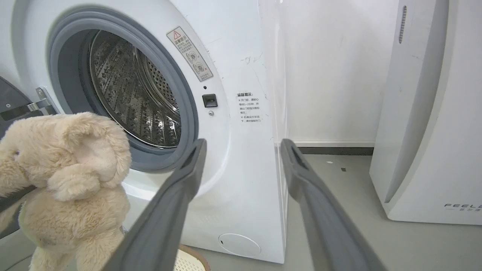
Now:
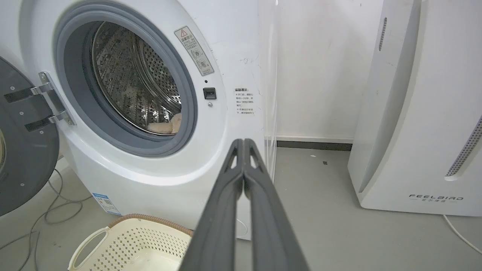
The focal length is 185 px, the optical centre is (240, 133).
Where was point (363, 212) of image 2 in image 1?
[392, 225]
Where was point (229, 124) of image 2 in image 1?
[233, 134]
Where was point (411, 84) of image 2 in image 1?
[444, 78]
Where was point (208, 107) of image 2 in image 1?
[209, 116]
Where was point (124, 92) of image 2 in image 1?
[128, 103]
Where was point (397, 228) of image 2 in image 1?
[432, 243]
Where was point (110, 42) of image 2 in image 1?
[108, 53]
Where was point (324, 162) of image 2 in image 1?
[343, 169]
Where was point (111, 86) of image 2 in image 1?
[114, 99]
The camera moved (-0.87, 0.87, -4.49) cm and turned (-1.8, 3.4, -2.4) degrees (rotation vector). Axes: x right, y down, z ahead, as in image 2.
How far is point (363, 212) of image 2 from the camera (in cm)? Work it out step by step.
Match in image 1: (392, 225)
Lens distortion: too large to triangulate
Depth by eye ≈ 62.3 cm
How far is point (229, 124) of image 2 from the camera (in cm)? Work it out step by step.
Match in image 1: (233, 134)
Lens distortion: small
Corrected for the turn = (233, 134) rotated by (1.8, -3.4, 2.4) degrees = (222, 128)
Shift in x = 222 - 229 = -7 px, too small to triangulate
Depth by eye ≈ 34.6 cm
